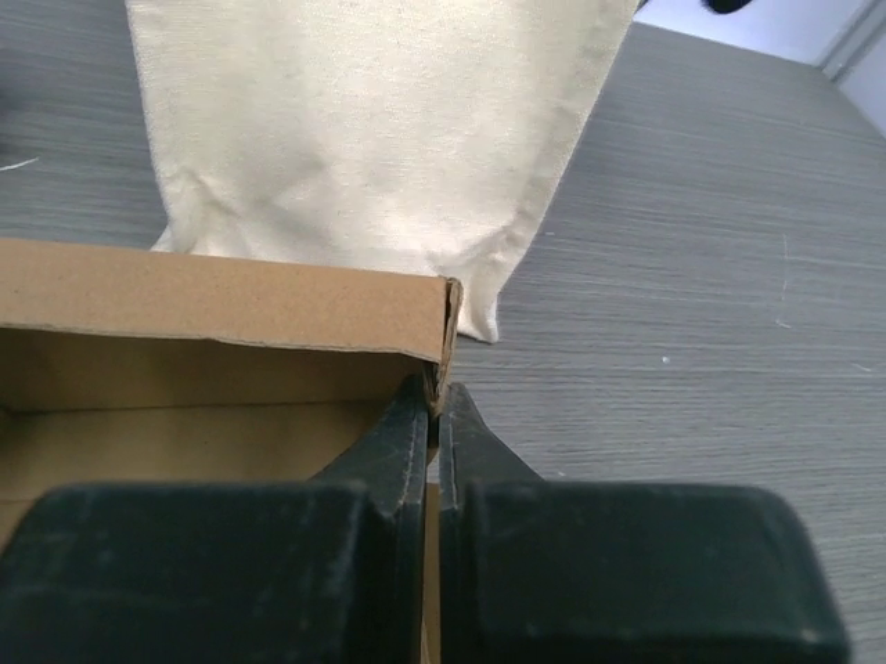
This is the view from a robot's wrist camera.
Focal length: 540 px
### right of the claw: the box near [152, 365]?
no

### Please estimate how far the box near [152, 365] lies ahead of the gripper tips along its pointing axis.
0.9 centimeters

